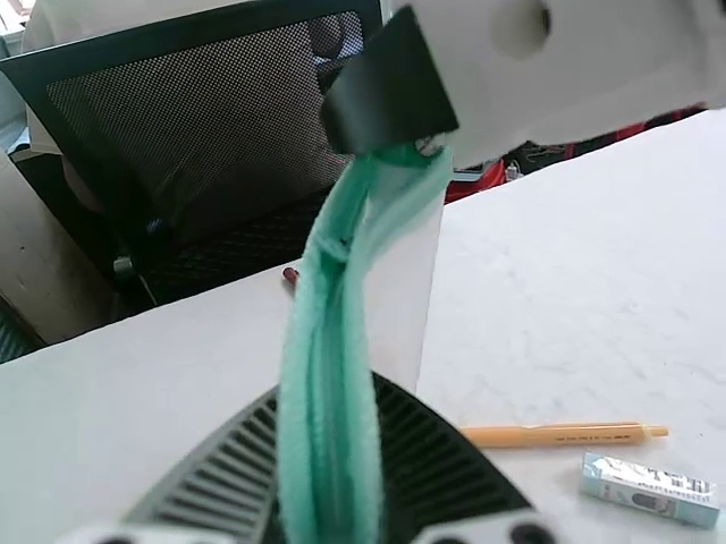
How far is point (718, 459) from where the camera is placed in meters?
0.25

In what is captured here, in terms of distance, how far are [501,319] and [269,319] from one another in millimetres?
186

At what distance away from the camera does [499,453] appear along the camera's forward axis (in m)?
0.28

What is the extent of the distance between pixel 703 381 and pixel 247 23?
0.61 meters

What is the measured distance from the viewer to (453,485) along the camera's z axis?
89 millimetres

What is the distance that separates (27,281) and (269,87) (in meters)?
0.61

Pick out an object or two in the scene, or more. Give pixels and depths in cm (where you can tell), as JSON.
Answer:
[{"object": "orange pen", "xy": [562, 431], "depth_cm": 28.2}, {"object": "small eraser", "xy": [649, 489], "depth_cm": 23.9}, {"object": "mesh chair", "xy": [194, 126]}]

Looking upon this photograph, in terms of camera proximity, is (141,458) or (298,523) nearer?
(298,523)

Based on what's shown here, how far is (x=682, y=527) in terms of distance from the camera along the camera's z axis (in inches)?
9.15

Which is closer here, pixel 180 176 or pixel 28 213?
pixel 180 176

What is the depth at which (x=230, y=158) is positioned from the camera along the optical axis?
2.455 ft

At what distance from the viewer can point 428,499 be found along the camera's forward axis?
3.42 inches

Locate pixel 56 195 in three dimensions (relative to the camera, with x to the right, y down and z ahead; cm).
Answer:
(-63.9, -16.2, 107.2)

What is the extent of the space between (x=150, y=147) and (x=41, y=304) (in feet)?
1.58

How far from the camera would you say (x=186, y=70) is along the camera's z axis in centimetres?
65.3

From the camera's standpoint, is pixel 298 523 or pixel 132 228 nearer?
pixel 298 523

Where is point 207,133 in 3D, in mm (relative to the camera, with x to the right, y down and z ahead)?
(-216, -194, 712)

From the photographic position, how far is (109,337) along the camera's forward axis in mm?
451
